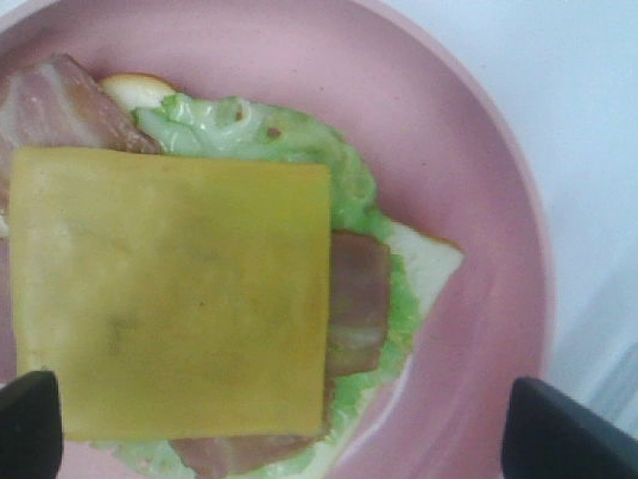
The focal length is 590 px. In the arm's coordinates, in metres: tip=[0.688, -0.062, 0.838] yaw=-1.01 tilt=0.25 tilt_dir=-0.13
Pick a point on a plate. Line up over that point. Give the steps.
Plate: pixel (352, 64)
Spot straight below the gripper: (258, 349)
Gap right in the image ≈ 0.034 m
Gap up in the image ≈ 0.081 m
Image right, in the arm's axes = (cos(yaw), sin(yaw)) = (cos(-1.01), sin(-1.01)) = (0.532, -0.847)
Image up, in the arm's axes = (-sin(yaw), cos(yaw)) = (0.847, 0.532)
Move = gap right · image right + gap up · image up = 0.034 · (0.532, -0.847) + 0.081 · (0.847, 0.532) = (0.087, 0.014) m
Goal = tip + move = (0.688, -0.062) + (0.087, 0.014) = (0.775, -0.048) m
Distance to move = √(0.087² + 0.014²) = 0.088 m
Lined up already (within 0.02 m)? 0.088 ≥ 0.02, so no
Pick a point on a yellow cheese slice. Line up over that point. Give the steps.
Yellow cheese slice: pixel (170, 276)
Spot straight below the gripper: (258, 349)
Gap right in the image ≈ -0.024 m
Gap up in the image ≈ 0.021 m
Image right, in the arm's axes = (cos(yaw), sin(yaw)) = (cos(-1.01), sin(-1.01)) = (0.532, -0.847)
Image up, in the arm's axes = (-sin(yaw), cos(yaw)) = (0.847, 0.532)
Move = gap right · image right + gap up · image up = -0.024 · (0.532, -0.847) + 0.021 · (0.847, 0.532) = (0.005, 0.032) m
Goal = tip + move = (0.688, -0.062) + (0.005, 0.032) = (0.693, -0.030) m
Distance to move = √(0.005² + 0.032²) = 0.032 m
Lined up already (within 0.02 m)? 0.032 ≥ 0.02, so no
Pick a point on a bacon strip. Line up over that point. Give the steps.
Bacon strip: pixel (48, 104)
Spot straight below the gripper: (258, 349)
Gap right in the image ≈ -0.053 m
Gap up in the image ≈ 0.065 m
Image right, in the arm's axes = (cos(yaw), sin(yaw)) = (cos(-1.01), sin(-1.01)) = (0.532, -0.847)
Image up, in the arm's axes = (-sin(yaw), cos(yaw)) = (0.847, 0.532)
Move = gap right · image right + gap up · image up = -0.053 · (0.532, -0.847) + 0.065 · (0.847, 0.532) = (0.027, 0.079) m
Goal = tip + move = (0.688, -0.062) + (0.027, 0.079) = (0.715, 0.017) m
Distance to move = √(0.027² + 0.079²) = 0.083 m
Lined up already (within 0.02 m)? 0.083 ≥ 0.02, so no
